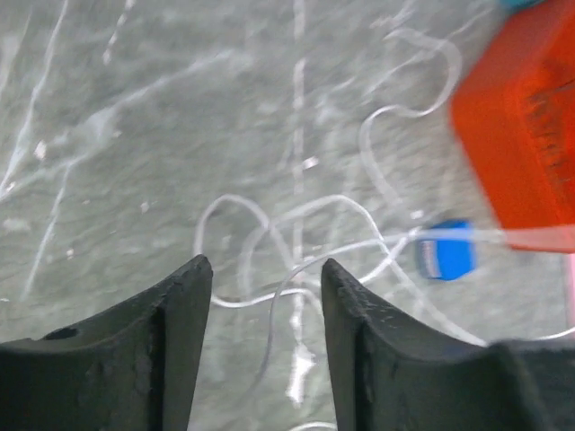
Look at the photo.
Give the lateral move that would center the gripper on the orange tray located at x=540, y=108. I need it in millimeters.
287 mm to the right
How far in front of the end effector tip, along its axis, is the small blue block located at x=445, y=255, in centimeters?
roughly 8.5 cm
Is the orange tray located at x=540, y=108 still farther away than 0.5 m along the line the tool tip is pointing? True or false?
false
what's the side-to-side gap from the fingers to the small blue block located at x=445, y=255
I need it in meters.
0.130 m to the right
